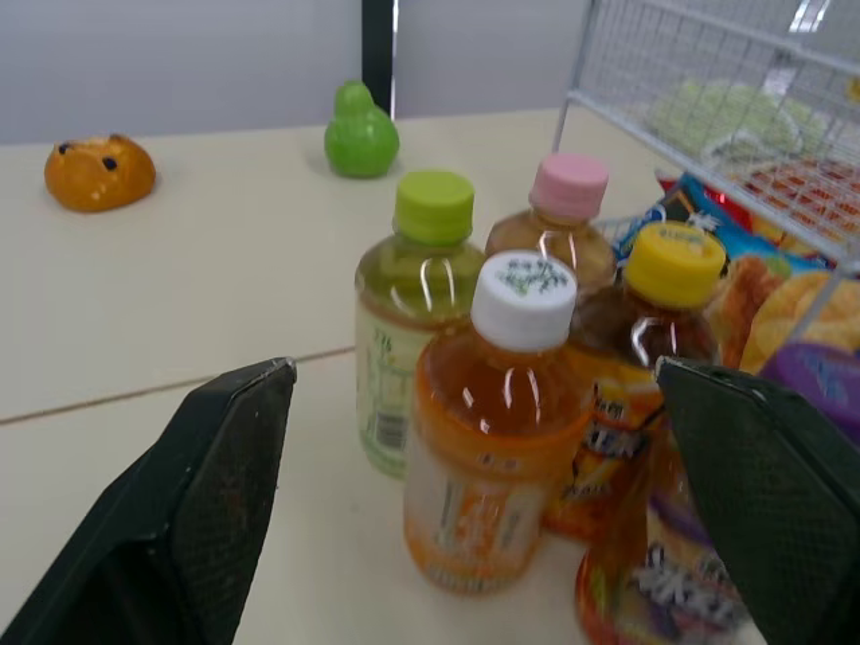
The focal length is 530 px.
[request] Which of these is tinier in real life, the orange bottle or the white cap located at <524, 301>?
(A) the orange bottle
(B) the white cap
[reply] (B) the white cap
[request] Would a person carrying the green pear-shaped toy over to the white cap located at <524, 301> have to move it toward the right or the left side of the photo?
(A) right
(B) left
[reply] (A) right
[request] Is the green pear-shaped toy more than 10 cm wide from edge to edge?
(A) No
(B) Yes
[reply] (A) No
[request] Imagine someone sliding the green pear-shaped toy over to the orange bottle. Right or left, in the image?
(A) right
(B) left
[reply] (A) right
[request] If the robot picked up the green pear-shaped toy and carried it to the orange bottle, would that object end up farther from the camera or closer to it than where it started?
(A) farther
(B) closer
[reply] (B) closer
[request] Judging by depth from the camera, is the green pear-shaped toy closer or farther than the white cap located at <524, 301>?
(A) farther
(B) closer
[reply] (A) farther
